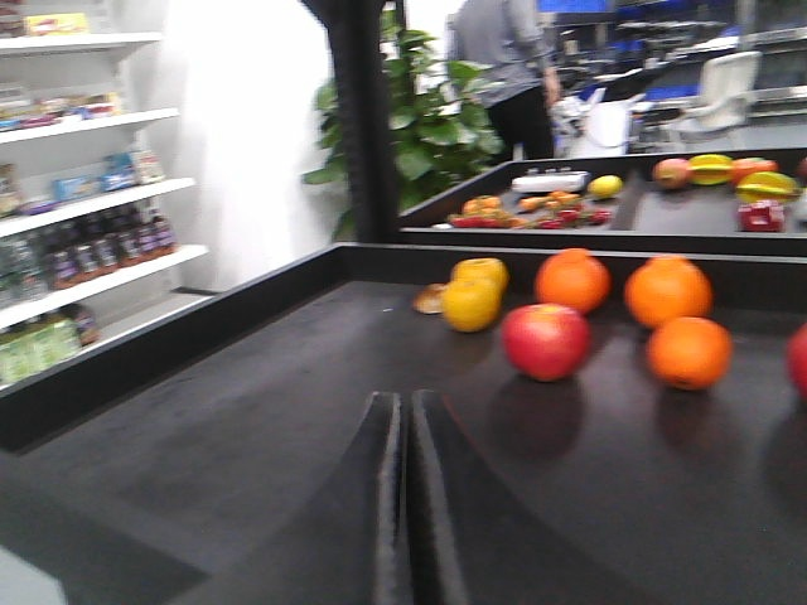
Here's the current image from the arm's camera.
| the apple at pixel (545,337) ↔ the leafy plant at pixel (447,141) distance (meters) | 1.83 |
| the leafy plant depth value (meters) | 2.42 |
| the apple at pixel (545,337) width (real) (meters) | 0.10 |
